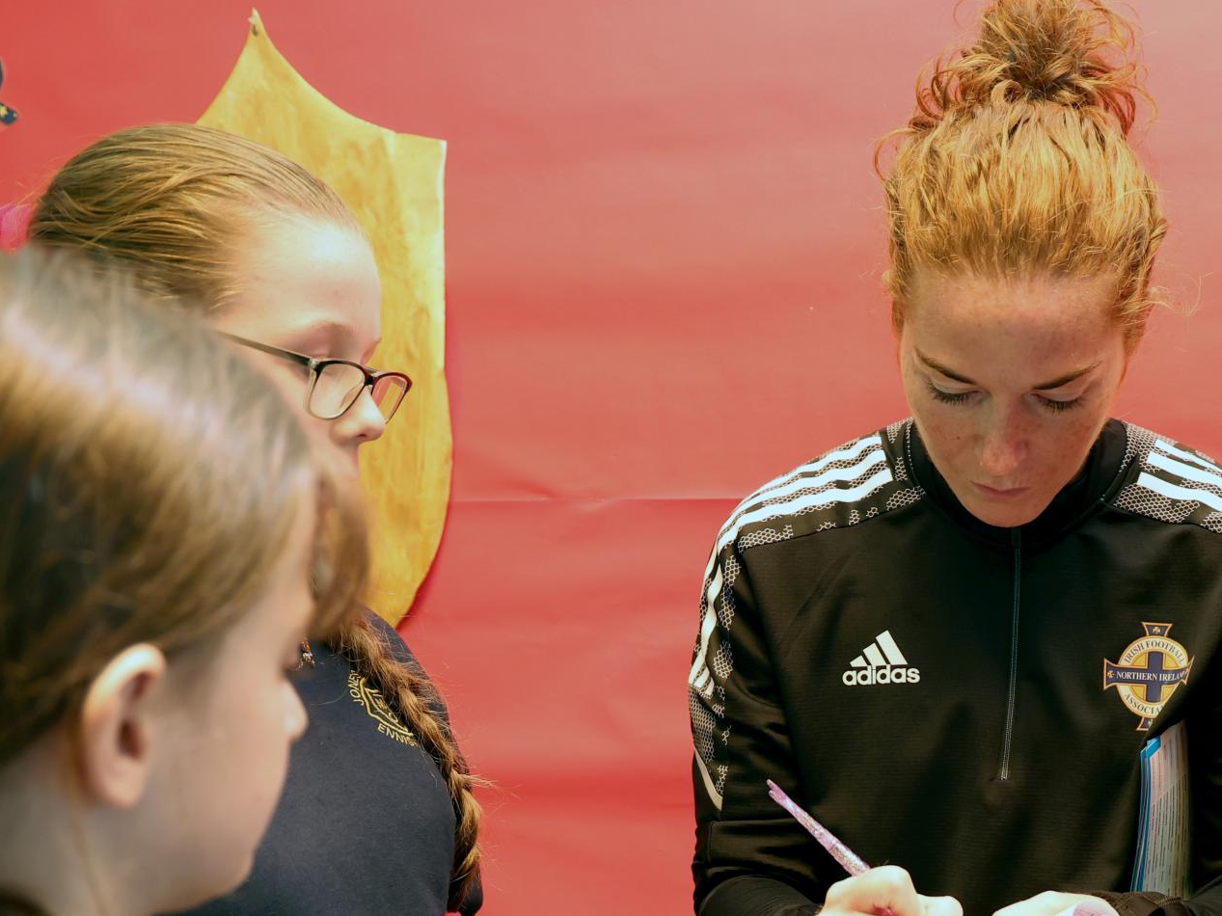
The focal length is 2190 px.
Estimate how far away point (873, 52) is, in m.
1.492
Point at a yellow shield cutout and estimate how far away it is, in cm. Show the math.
Location: (408, 289)
Opposite edges: (259, 16), (413, 600)
Apparent span = √((413 − 259)² + (600 − 16)²) = 604 px
Actual span ≈ 46.0 cm
Depth = focal length × actual span ÷ apparent span = 2190 × 46.0 ÷ 604 = 166.8 cm
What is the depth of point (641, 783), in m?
1.626
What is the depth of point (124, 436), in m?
0.709
